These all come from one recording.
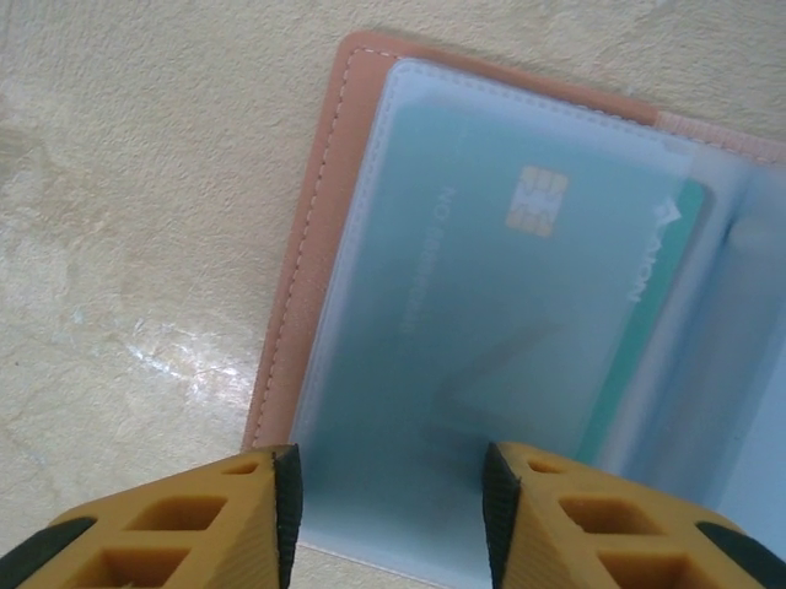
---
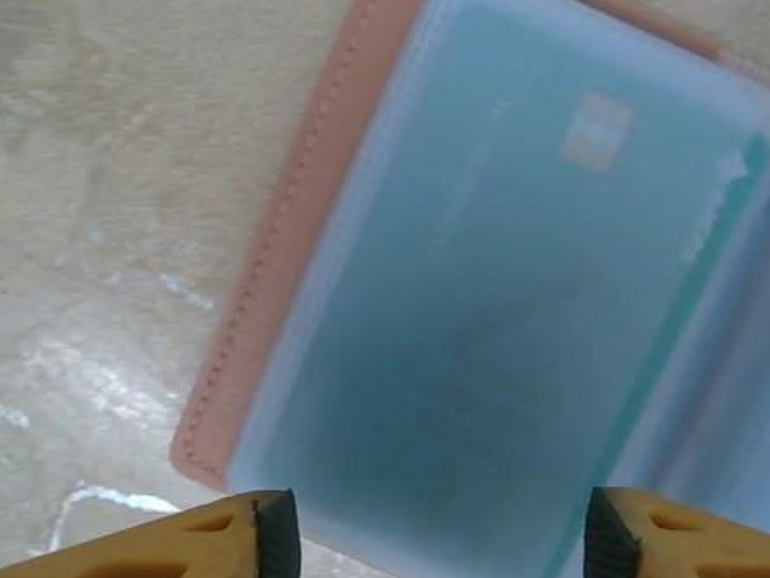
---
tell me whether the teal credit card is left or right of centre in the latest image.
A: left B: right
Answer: B
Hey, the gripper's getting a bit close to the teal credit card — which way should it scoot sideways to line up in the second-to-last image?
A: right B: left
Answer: A
